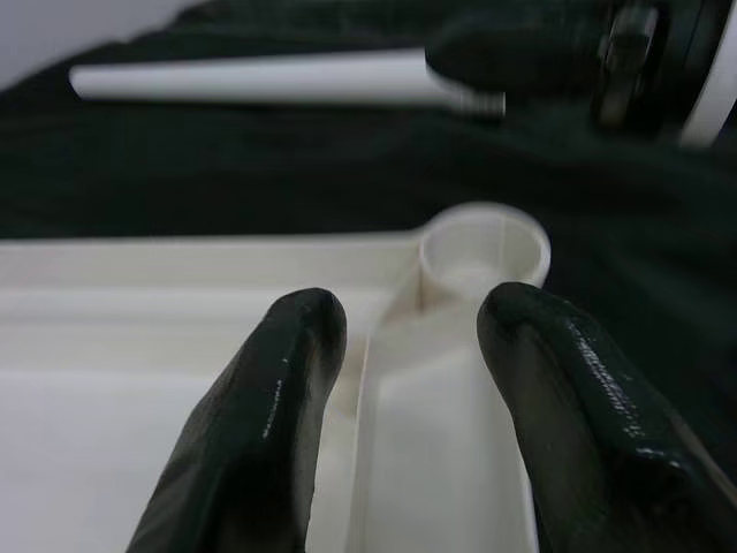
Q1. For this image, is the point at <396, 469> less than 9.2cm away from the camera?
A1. No

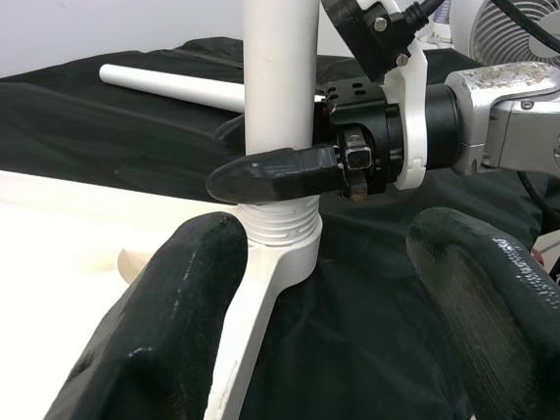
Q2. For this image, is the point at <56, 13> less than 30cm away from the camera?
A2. No

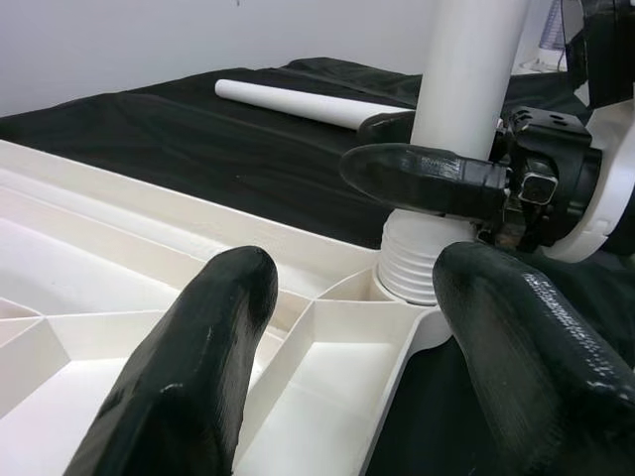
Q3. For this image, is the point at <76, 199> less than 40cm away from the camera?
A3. Yes

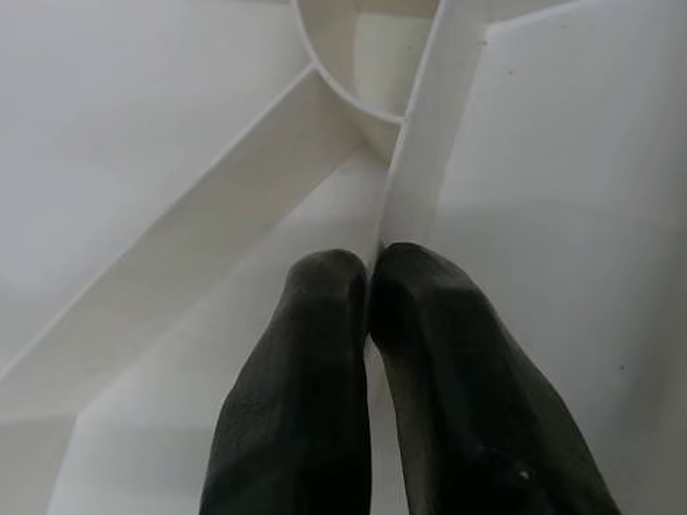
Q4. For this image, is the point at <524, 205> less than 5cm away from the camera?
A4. No

